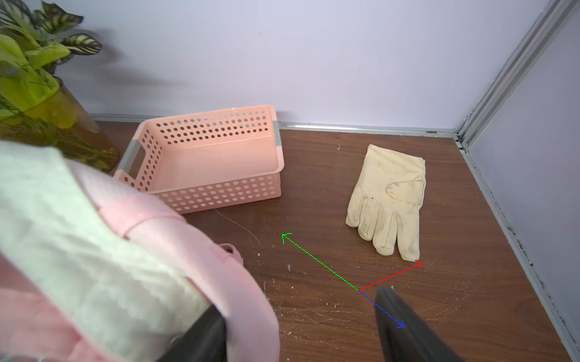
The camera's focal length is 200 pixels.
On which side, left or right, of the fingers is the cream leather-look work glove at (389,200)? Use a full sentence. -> The cream leather-look work glove at (389,200) is positioned to the gripper's right.
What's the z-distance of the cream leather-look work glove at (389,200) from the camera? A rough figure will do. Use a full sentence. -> In this image, the depth of the cream leather-look work glove at (389,200) is roughly 42 centimeters.
